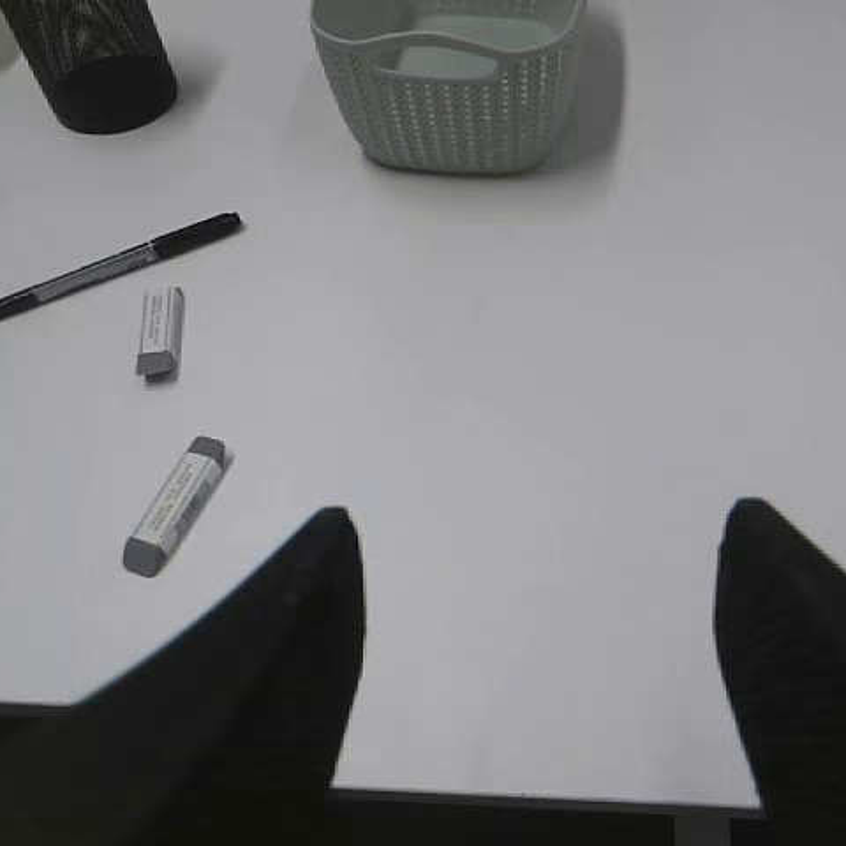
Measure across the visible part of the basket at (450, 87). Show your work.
Actual size: about 13.7 cm
Opposite edges: (330, 86), (573, 86)
Apparent size = 573 - 330 = 243 px
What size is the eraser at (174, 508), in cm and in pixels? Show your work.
Actual size: about 6.5 cm
Opposite edges: (134, 571), (218, 441)
Apparent size = sqrt((218 - 134)^2 + (571 - 441)^2) = 155 px
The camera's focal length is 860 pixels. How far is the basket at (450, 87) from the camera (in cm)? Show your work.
Depth = focal length * actual size / apparent size = 860 * 13.7 / 243 = 48.5 cm
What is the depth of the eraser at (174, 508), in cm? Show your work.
Depth = focal length * actual size / apparent size = 860 * 6.5 / 155 = 36.1 cm
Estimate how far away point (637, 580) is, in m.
0.370
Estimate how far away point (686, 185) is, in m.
0.528
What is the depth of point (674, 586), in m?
0.368
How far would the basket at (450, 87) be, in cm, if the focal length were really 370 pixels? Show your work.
Depth = focal length * actual size / apparent size = 370 * 13.7 / 243 = 20.9 cm
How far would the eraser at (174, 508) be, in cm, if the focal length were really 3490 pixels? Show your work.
Depth = focal length * actual size / apparent size = 3490 * 6.5 / 155 = 146.4 cm
